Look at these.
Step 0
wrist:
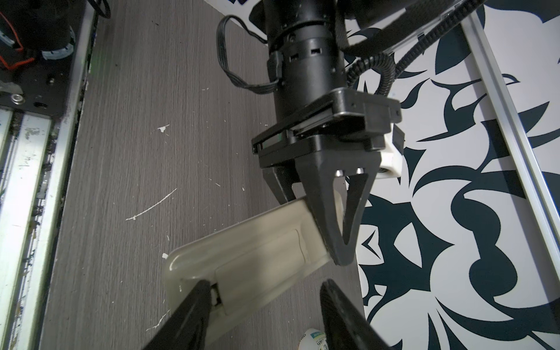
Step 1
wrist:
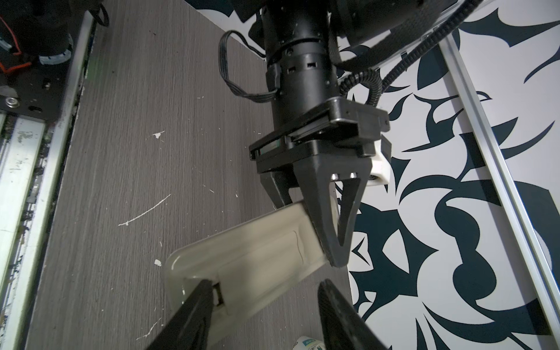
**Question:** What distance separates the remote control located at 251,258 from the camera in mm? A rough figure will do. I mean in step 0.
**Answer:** 109 mm.

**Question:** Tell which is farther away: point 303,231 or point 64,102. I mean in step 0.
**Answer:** Point 64,102.

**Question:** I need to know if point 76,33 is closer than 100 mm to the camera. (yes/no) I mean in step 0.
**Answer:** No.

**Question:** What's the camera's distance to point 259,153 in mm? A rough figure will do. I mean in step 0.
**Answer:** 164 mm.

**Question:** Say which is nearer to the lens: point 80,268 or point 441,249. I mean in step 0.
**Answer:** Point 80,268.

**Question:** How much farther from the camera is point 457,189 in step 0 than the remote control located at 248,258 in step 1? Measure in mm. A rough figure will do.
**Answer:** 408 mm.

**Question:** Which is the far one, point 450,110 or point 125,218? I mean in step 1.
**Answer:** Point 450,110.

